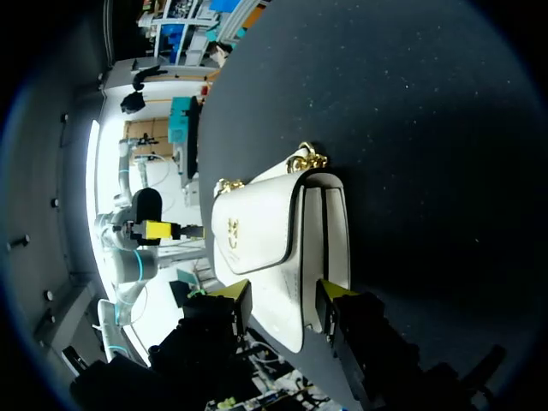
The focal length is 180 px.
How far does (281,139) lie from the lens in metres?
0.19

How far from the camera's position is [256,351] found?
38.67 inches

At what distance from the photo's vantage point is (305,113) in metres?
0.15

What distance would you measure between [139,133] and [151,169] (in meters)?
0.81

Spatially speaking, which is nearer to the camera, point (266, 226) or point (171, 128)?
point (266, 226)

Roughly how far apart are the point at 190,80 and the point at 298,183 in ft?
11.86

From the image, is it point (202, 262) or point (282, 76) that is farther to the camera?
point (202, 262)

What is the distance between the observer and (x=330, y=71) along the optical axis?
0.394ft

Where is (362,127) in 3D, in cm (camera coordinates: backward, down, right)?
(-10.9, -6.1, 5.6)

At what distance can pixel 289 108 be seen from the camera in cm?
17.2

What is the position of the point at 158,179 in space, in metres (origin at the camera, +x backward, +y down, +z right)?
(-2.305, -0.523, -1.938)

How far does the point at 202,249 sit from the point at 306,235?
6.561 feet

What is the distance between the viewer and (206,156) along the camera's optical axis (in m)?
0.54

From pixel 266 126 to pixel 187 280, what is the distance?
2.02m

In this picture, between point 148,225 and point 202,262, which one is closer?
point 148,225

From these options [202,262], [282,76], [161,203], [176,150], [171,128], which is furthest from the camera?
[202,262]

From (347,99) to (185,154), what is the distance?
1.49m

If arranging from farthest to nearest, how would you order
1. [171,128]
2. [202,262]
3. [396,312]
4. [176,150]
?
[202,262] → [176,150] → [171,128] → [396,312]

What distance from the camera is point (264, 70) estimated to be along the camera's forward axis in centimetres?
20.5

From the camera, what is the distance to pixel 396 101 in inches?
3.27

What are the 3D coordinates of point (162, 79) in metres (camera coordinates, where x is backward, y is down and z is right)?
(-1.951, -2.317, -2.101)

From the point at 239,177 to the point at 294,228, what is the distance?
9.04 inches

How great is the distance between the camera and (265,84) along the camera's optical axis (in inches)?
8.14
